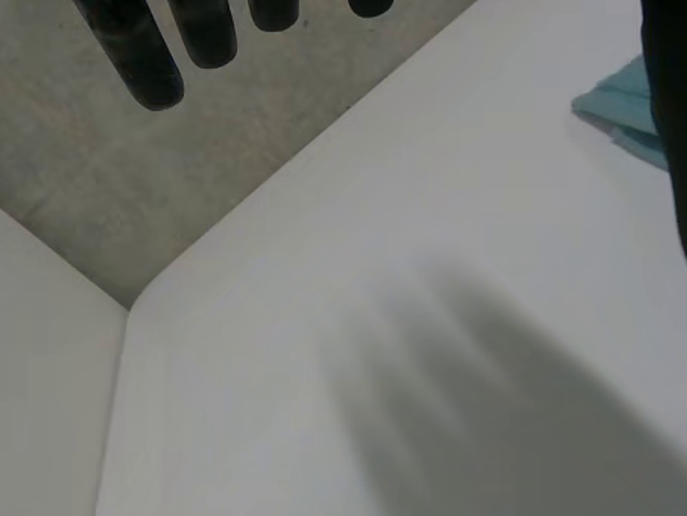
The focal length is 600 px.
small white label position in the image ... Not in view.
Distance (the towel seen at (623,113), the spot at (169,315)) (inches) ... 16.9
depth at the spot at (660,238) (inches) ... 9.4
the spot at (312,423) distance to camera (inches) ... 12.3
